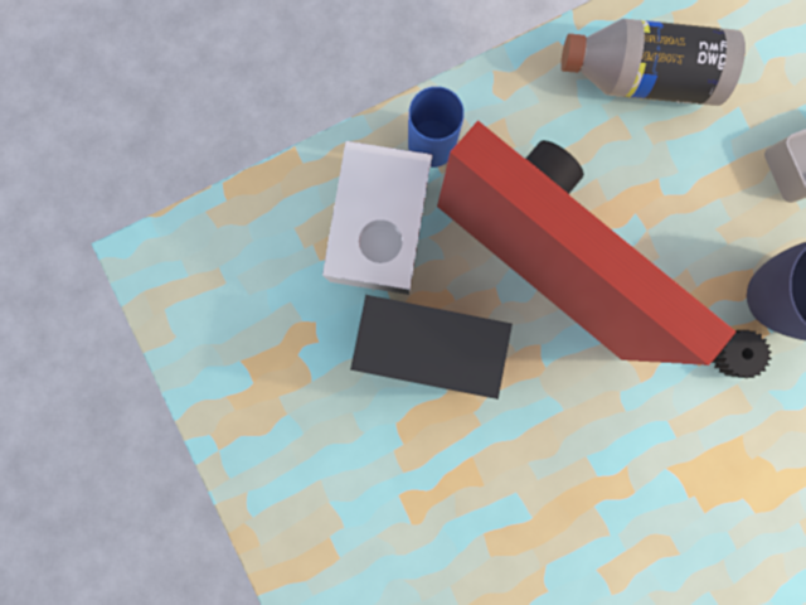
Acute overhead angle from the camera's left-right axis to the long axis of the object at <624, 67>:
6°
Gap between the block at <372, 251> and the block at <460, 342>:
1.1 centimetres
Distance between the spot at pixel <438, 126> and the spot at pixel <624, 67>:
15.7 centimetres
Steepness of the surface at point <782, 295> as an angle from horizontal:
89°
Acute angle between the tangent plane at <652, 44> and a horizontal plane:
3°
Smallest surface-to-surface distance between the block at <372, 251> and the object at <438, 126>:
0.4 centimetres
